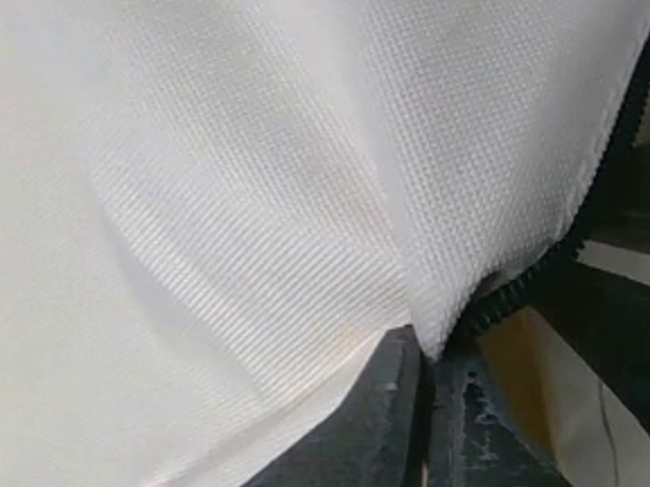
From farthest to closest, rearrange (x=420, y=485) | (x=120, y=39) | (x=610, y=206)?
(x=120, y=39) → (x=610, y=206) → (x=420, y=485)

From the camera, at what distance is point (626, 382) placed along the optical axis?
0.437ft

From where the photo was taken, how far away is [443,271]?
0.437 feet

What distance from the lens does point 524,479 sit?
8.6 cm

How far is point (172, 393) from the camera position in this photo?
0.698 feet

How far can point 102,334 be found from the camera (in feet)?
0.742

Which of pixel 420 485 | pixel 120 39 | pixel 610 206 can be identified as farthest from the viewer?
pixel 120 39

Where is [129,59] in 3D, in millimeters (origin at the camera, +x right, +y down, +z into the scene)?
(-32, -31, 172)

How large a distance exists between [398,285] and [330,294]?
1.3 cm

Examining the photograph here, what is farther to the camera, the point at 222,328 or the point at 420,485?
the point at 222,328

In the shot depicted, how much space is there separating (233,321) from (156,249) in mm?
18

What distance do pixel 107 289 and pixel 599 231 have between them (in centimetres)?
11.3

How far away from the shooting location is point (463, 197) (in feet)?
0.448

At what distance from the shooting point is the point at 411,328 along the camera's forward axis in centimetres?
13.9

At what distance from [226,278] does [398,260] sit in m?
0.034

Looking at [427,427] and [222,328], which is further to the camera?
[222,328]

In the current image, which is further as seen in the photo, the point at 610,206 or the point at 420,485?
the point at 610,206

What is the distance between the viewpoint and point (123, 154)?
17.1 centimetres

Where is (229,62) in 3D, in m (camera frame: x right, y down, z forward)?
(-0.015, -0.030, 0.164)

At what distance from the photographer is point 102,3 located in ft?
0.582

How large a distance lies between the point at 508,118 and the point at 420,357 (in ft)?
0.126

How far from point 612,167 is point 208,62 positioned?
0.069m

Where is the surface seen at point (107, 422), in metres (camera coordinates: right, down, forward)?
(-0.048, 0.041, 0.231)
